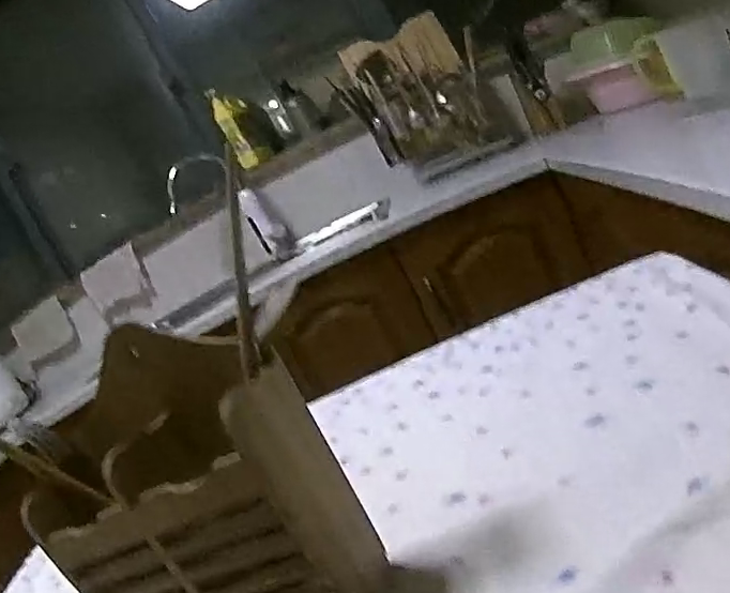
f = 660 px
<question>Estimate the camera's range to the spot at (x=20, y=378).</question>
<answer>Maybe 198.8 cm.</answer>
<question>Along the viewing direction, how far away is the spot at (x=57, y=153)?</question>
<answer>Depth: 203.2 cm.</answer>
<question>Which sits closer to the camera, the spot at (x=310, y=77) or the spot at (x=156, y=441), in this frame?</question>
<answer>The spot at (x=156, y=441) is nearer.</answer>
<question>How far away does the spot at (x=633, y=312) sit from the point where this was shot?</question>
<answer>Somewhere near 49.2 cm.</answer>
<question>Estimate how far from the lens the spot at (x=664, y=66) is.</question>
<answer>It's about 100.3 cm away.</answer>
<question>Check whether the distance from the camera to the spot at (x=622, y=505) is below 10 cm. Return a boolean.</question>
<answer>false</answer>
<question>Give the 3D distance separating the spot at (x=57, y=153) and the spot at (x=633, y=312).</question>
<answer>About 204.0 cm.</answer>
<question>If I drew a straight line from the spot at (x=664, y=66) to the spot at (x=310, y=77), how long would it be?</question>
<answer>About 115.6 cm, straight-line.</answer>
